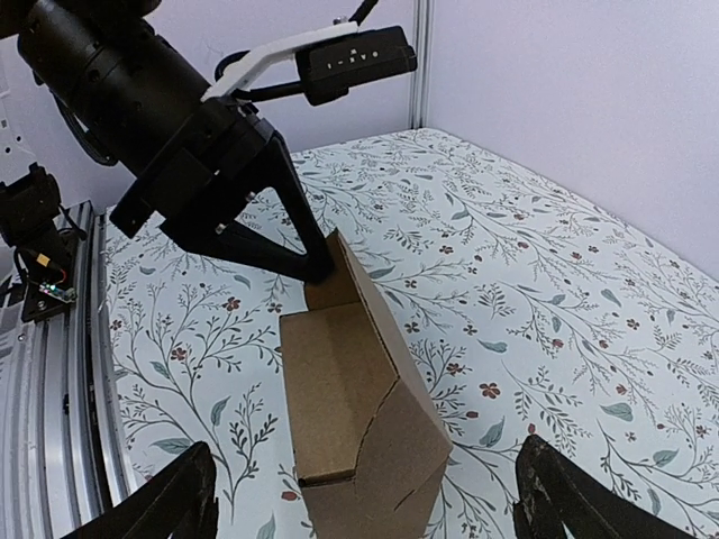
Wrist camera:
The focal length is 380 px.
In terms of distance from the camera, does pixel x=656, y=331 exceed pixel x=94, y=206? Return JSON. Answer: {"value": false}
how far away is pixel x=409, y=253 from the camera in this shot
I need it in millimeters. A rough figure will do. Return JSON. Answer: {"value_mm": 441}
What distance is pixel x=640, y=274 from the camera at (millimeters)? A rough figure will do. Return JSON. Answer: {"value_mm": 410}
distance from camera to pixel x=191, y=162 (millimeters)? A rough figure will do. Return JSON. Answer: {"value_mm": 126}
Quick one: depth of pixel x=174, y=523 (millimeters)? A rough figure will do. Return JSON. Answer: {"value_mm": 68}
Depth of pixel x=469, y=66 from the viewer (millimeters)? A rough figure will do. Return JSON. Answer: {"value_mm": 694}
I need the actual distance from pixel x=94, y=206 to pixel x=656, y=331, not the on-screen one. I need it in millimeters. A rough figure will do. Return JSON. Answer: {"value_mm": 877}
